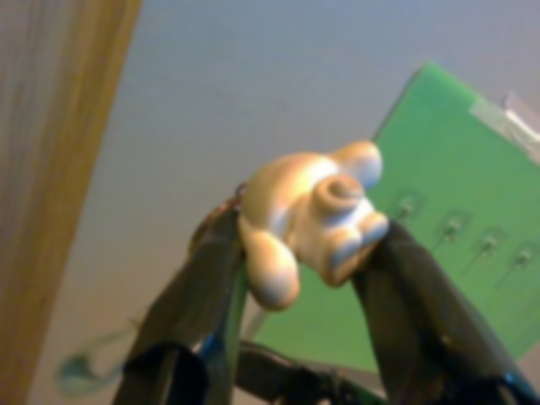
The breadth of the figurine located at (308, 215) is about 3.4 centimetres.
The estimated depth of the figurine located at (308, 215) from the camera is 8.1 centimetres.
